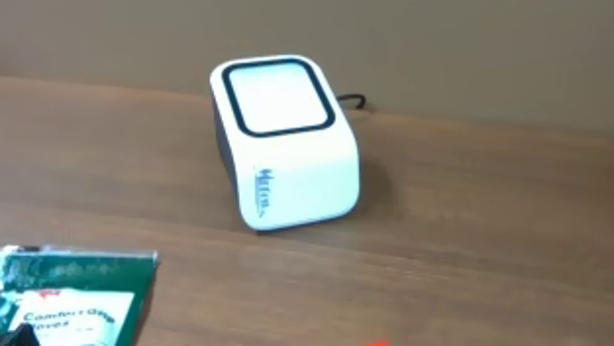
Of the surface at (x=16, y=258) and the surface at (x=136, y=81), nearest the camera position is the surface at (x=16, y=258).
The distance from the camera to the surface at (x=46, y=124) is twenty-four inches.
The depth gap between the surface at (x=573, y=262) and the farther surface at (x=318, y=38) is eight inches.
